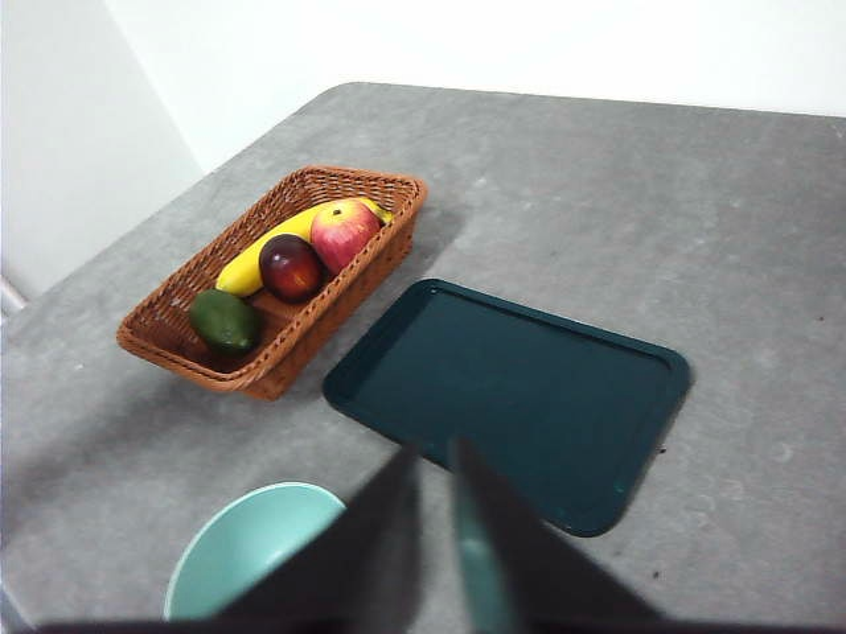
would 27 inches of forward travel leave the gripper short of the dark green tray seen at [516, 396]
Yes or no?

No

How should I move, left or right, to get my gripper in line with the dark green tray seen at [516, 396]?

Right

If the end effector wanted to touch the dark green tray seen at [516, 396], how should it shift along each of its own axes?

Right 2.5 inches, down 6.2 inches and forward 12.2 inches

